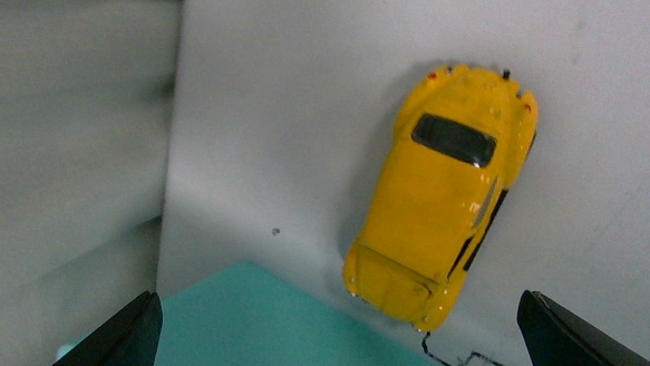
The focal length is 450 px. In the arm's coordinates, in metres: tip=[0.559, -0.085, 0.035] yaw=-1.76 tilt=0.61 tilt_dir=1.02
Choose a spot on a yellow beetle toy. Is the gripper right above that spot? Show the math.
Yellow beetle toy: at (443, 194)
Going straight down, the gripper lands at: (415, 218)
Offset right in the picture ≈ 0.007 m
Offset up in the picture ≈ 0.010 m
Picture right, in the arm's axes = (cos(yaw), sin(yaw)) = (cos(-1.76), sin(-1.76)) = (-0.188, -0.982)
Picture up, in the arm's axes = (-sin(yaw), cos(yaw)) = (0.982, -0.188)
Move = offset right × picture right + offset up × picture up = 0.007 × (-0.188, -0.982) + 0.010 × (0.982, -0.188) = (0.009, -0.009) m
Goal = tip + move = (0.559, -0.085) + (0.009, -0.009) = (0.568, -0.094) m
Length of the move = √(0.009² + (-0.009)²) = 0.013 m
Lined up (within 0.02 m)? 0.013 < 0.02, so yes
